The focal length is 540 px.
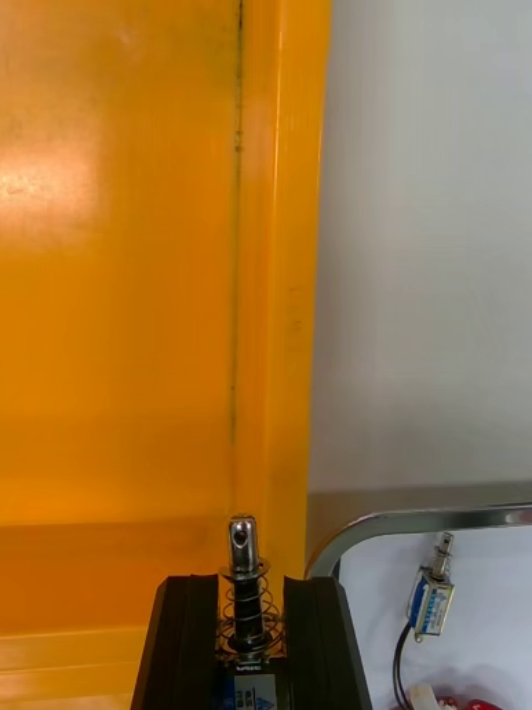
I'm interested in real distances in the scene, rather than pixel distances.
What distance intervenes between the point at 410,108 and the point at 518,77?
5.2 cm

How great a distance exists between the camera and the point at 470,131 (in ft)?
0.790

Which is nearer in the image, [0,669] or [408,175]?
[0,669]

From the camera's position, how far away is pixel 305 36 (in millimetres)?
158

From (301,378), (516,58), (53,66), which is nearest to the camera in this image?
(301,378)

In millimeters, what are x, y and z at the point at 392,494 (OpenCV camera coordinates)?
(64, 71, 280)

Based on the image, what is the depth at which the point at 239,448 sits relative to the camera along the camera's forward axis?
0.830 ft

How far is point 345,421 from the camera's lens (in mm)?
266

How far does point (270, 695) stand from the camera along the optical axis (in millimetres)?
91

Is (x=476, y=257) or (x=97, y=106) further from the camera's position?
(x=476, y=257)

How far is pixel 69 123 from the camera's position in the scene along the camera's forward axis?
0.215 m

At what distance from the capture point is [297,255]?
0.175m

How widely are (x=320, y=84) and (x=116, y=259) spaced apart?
0.114m

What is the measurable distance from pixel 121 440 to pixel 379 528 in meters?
0.125

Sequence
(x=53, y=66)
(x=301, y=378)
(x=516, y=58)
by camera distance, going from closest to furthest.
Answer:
(x=301, y=378) < (x=53, y=66) < (x=516, y=58)

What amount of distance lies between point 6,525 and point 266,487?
0.460 feet

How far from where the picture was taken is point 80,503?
257mm

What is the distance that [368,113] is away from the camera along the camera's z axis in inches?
9.15

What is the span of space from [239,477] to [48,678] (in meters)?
0.108

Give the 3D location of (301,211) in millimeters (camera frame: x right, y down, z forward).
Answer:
(11, -46, 171)

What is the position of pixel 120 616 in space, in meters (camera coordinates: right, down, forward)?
(-0.055, 0.100, 0.207)

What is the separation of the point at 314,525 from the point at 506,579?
0.116m

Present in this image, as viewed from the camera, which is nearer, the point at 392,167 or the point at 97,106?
the point at 97,106
